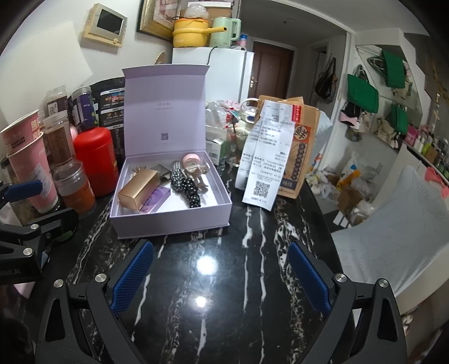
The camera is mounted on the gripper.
(1) If this photo were mirrored left-to-right, would the receipt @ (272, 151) then appear to the left of the round pink compact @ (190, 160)?
Solution: yes
(2) After turning the picture upside down, would the receipt end up nearer the top edge than the box lid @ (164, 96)?
Solution: yes
(3) A caption banner slides in from one edge of the photo. From which edge, bottom or top, must it come to cover the box lid before the round pink compact?
Solution: top
(4) Which side of the round pink compact, left or right as the camera sees it, would you poke so that it slides farther from the receipt?
Solution: right
